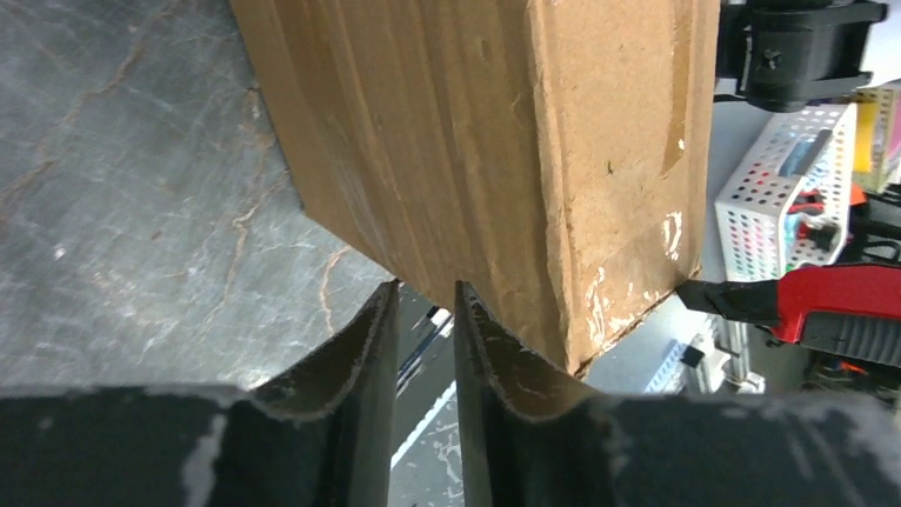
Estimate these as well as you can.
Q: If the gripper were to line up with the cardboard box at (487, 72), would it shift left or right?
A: right
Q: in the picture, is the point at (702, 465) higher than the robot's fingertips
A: no
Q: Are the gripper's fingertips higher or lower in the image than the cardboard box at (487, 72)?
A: lower
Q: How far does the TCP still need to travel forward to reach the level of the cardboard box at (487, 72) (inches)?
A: 1.1 in
